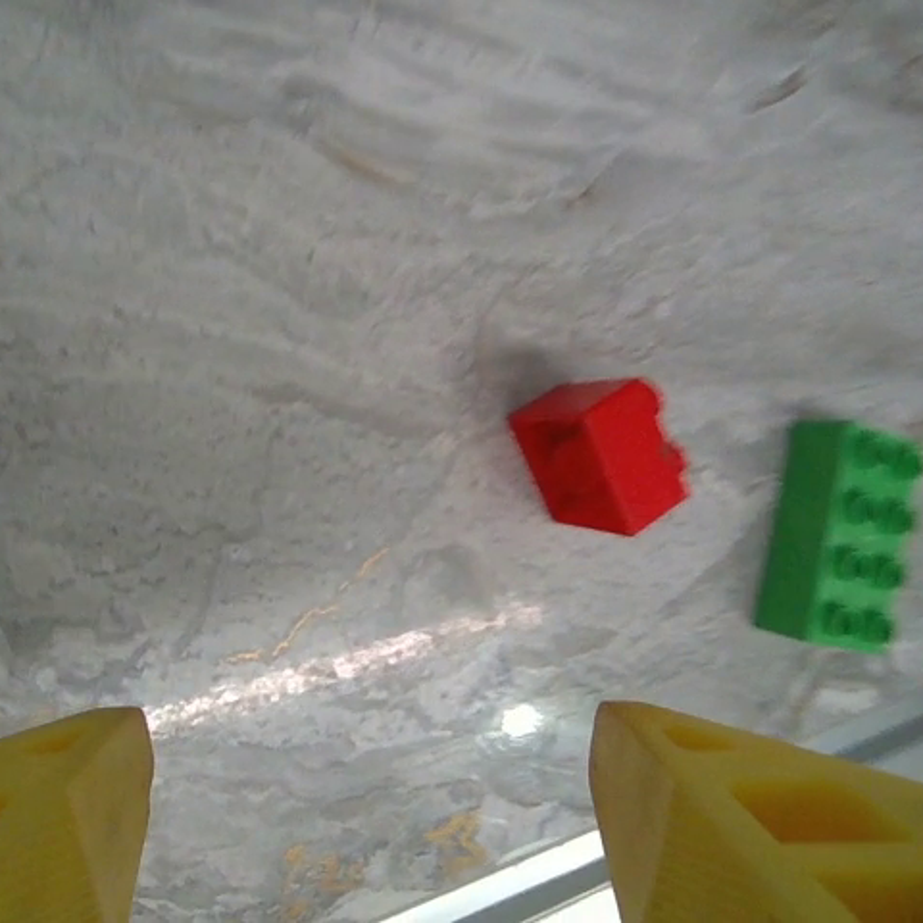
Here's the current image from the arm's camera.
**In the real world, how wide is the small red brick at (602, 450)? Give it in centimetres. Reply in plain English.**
To fit around the small red brick at (602, 450), the fingers should spread 3.4 centimetres.

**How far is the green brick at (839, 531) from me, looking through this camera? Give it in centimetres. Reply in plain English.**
The camera is separated from the green brick at (839, 531) by 21.1 centimetres.

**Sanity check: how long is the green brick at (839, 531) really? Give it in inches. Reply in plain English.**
The longest measurement of the green brick at (839, 531) is around 2.5 inches.

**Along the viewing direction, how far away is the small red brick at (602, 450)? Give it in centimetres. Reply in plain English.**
The range from the camera to the small red brick at (602, 450) is 16.7 centimetres.

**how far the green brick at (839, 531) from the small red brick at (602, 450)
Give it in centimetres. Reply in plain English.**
The straight-line distance between the green brick at (839, 531) and the small red brick at (602, 450) is 9.5 centimetres.

